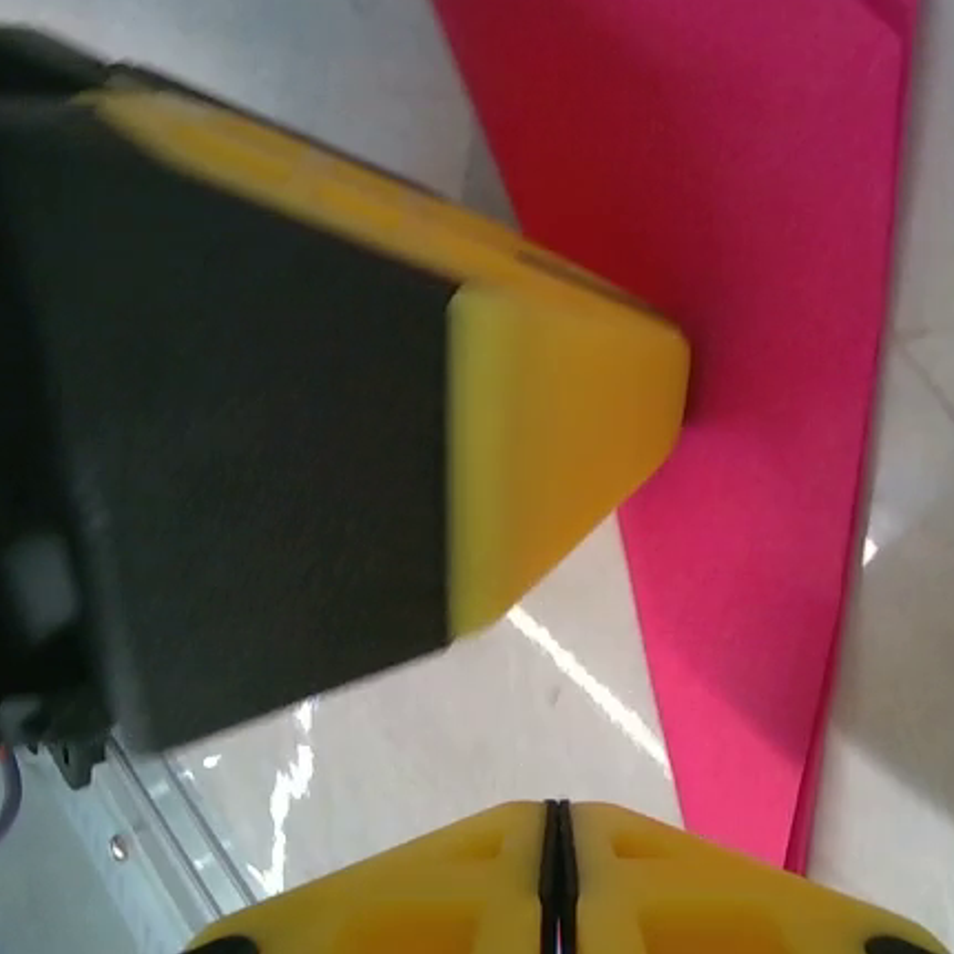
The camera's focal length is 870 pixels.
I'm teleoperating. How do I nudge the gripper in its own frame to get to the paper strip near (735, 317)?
0.8 in right / 1.9 in up / 1.2 in forward.

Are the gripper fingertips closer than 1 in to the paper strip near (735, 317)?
No.

